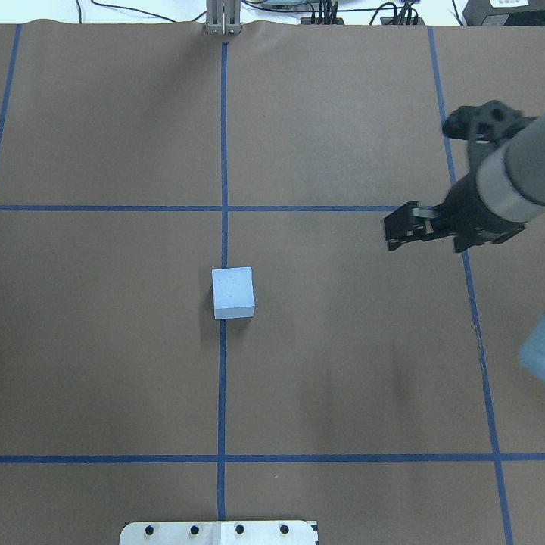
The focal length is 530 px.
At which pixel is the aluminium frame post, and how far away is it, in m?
(222, 17), 0.991 m
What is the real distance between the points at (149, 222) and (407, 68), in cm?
57.5
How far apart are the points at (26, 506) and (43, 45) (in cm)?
81.2
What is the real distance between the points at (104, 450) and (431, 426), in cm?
47.8
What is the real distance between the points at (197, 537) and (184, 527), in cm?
2.2
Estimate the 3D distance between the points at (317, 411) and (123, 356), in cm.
30.4
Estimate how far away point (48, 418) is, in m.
0.77
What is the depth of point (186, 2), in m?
1.20
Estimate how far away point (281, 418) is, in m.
0.78
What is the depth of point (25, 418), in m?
0.77
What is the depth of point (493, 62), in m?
1.02
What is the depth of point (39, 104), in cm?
96.8
